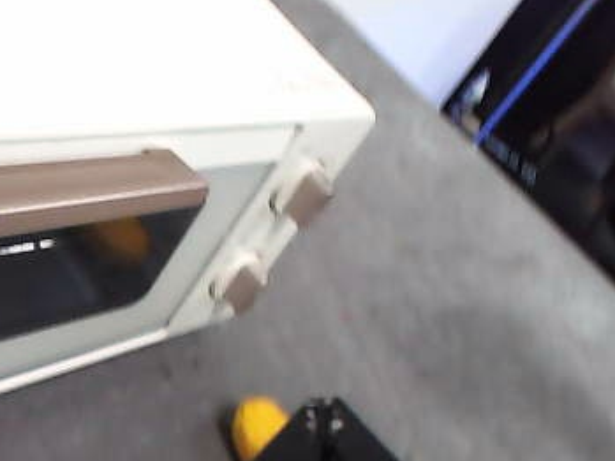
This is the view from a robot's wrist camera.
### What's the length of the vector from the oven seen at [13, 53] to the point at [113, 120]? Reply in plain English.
Best guess: 0.042 metres.

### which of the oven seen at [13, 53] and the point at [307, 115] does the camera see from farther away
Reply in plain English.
I'd go with the point at [307, 115].

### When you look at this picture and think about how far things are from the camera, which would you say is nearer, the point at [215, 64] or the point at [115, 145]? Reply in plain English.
The point at [115, 145] is closer to the camera.

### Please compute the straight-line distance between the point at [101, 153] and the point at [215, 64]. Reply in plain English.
Looks like 0.093 metres.

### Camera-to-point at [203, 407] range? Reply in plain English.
Approximately 0.495 metres.

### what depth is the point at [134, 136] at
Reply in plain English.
It's about 0.306 metres away.

